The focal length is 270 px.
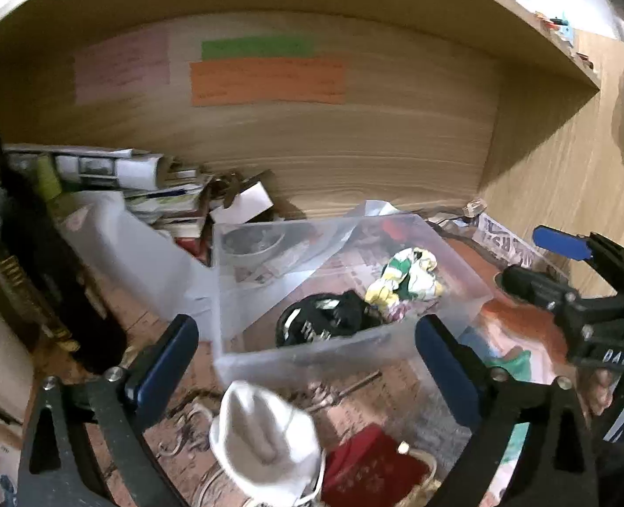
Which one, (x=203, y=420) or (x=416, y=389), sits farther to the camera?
(x=416, y=389)

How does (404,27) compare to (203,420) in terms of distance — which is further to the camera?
(404,27)

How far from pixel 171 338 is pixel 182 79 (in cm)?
32.5

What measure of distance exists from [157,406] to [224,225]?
0.23 metres

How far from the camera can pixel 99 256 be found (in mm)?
195

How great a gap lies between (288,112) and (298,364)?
304 millimetres

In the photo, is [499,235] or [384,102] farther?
[499,235]

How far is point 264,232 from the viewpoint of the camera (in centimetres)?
30.1

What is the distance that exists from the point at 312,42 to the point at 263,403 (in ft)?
1.29

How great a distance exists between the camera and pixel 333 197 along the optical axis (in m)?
0.42

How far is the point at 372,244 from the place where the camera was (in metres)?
0.39

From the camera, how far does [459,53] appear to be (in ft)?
0.99

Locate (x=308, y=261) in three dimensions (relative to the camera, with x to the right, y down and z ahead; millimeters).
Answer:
(-5, 10, 354)

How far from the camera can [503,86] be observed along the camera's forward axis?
339mm

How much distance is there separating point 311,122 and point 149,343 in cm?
34.2

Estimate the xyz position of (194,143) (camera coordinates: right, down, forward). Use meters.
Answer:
(-0.158, -0.147, 0.317)

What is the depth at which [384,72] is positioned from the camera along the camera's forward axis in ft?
1.03

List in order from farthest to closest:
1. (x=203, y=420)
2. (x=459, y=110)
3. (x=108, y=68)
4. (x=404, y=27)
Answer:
(x=459, y=110) → (x=404, y=27) → (x=108, y=68) → (x=203, y=420)

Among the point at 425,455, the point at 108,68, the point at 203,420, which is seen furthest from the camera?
the point at 108,68

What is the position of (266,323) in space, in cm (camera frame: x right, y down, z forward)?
(-4.7, 7.4, 27.5)

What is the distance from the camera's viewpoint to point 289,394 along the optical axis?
0.702 ft

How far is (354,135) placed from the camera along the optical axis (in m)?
0.37

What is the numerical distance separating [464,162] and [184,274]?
19.78 inches
